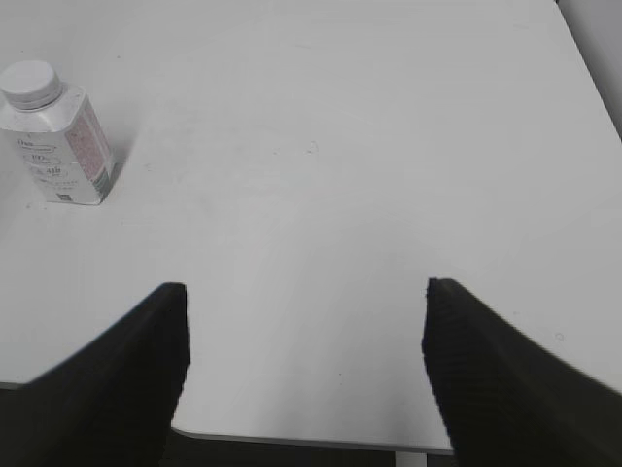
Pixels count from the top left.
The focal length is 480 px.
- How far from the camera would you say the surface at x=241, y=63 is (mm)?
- about 567 millimetres
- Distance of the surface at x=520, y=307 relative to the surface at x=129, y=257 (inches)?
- about 12.7 inches
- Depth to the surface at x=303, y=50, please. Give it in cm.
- about 58.6 centimetres
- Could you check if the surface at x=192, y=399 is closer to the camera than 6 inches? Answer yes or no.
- no
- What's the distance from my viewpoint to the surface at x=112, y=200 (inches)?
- about 17.4 inches
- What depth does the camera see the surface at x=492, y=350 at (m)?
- about 0.085 metres
